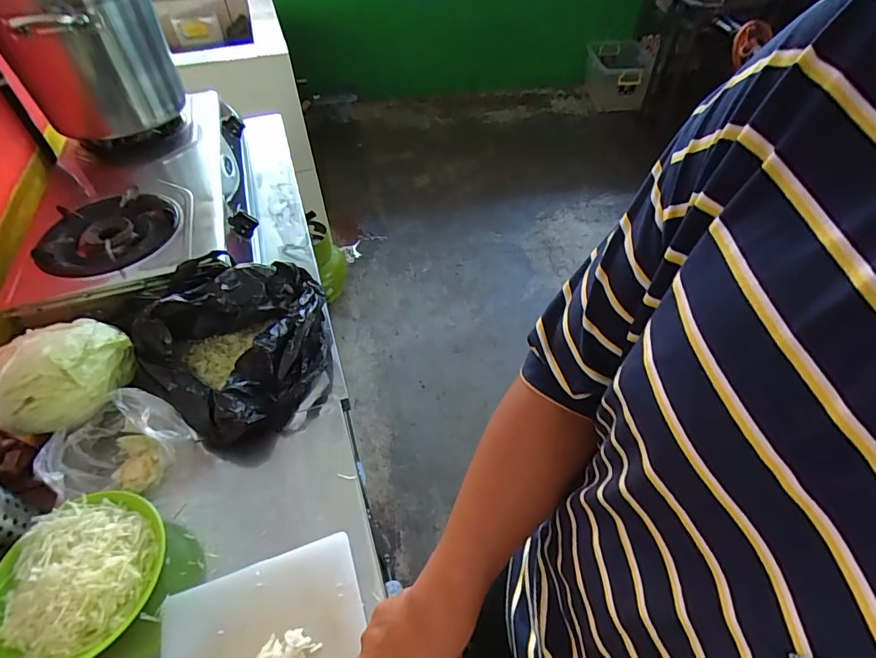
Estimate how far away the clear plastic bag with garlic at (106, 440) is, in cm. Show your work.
Endpoints: (59, 502), (182, 417)
True size ≈ 19.0 cm
Size in the image = sqrt((182 - 59)^2 + (502 - 417)^2) = 150 px
Focal length ≈ 460 px
Distance = focal length * true size / size in the image = 460 * 19.0 / 150 = 58.3 cm
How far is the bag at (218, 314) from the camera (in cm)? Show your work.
Endpoints: (130, 338), (331, 338)
True size ≈ 29.6 cm
Size in the image = 331 - 130 = 201 px
Distance = focal length * true size / size in the image = 460 * 29.6 / 201 = 67.7 cm
